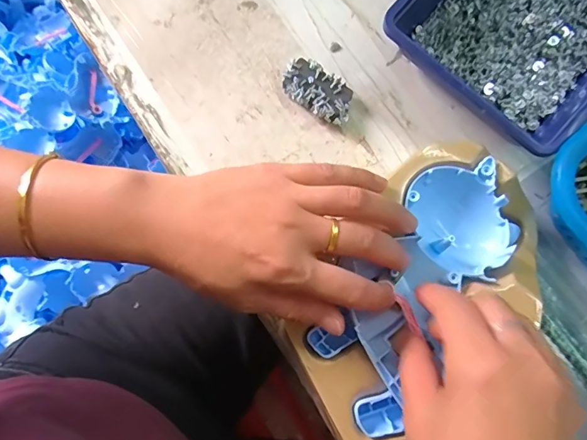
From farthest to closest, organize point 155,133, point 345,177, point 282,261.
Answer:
point 155,133 > point 345,177 > point 282,261

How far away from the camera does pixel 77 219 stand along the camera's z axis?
22.5 centimetres

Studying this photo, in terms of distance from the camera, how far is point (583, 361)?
29.9cm

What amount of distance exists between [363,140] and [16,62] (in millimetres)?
777

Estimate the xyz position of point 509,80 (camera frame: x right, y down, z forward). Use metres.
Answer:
(0.157, -0.102, 0.314)

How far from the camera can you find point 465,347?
19.2 cm

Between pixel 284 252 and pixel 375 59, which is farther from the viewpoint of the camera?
pixel 375 59

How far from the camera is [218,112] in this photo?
0.332m

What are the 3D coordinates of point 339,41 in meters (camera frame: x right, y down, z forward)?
(0.037, -0.143, 0.346)

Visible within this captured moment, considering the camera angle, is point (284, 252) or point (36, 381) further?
point (36, 381)

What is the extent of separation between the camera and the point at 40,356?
38.9 cm

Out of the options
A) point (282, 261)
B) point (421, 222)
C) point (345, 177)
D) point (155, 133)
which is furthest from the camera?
point (155, 133)

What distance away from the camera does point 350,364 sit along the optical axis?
26.5cm

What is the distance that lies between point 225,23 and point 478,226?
0.248m

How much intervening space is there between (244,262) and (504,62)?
247 mm

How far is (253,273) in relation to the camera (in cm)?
22.6

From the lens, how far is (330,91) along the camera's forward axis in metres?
0.320

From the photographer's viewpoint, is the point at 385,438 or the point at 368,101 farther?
the point at 368,101

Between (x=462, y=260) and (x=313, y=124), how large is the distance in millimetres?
147

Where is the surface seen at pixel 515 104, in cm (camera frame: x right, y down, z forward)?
(16.1, -8.3, 31.1)

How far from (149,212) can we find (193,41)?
0.176 m

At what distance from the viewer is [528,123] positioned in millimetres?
308

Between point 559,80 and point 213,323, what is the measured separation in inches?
13.44
